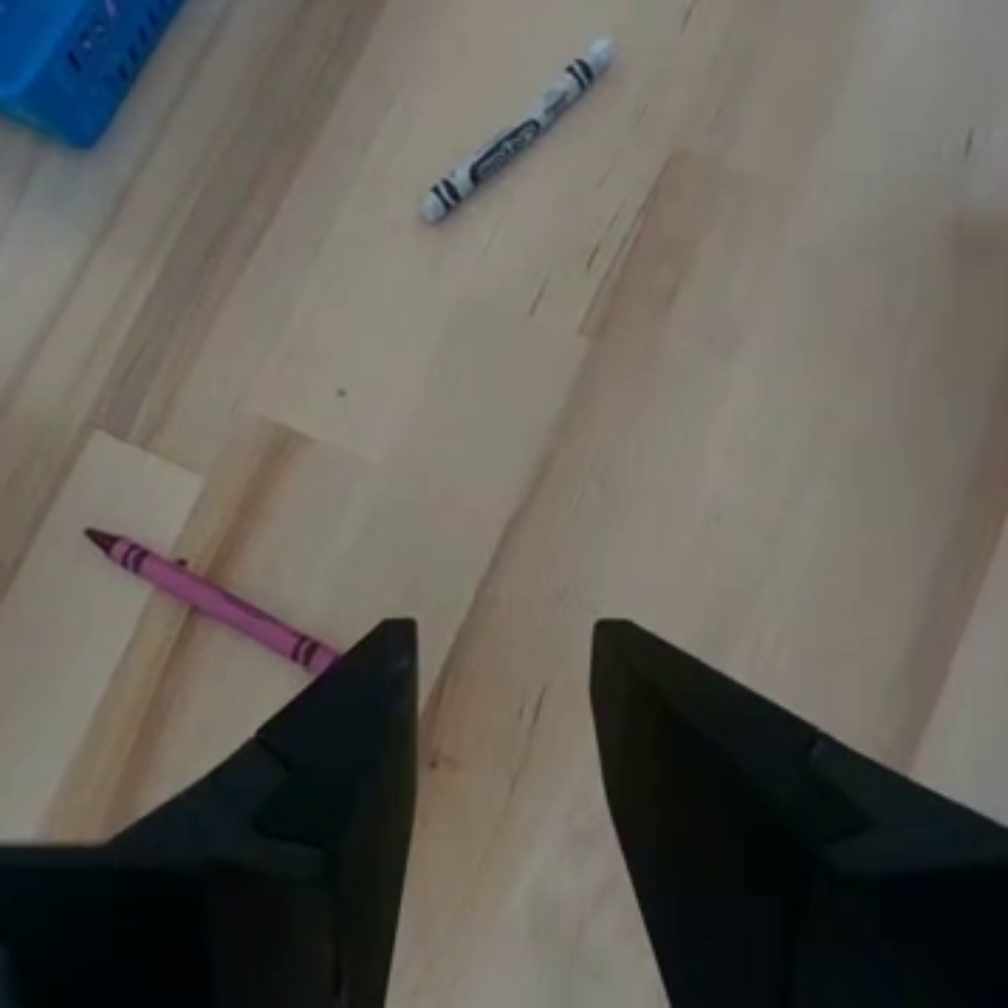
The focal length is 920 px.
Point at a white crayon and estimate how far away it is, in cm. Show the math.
Location: (481, 165)
Opposite edges: (424, 218), (615, 46)
Apparent size = sqrt((615 - 424)**2 + (218 - 46)**2) = 257 px
True size ~ 8.8 cm
Depth = focal length * true size / apparent size = 920 * 8.8 / 257 = 31.5 cm
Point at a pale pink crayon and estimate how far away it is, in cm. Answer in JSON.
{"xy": [280, 639], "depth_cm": 27.9}
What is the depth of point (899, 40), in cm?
30.3
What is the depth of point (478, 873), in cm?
27.1
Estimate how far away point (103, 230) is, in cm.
30.7
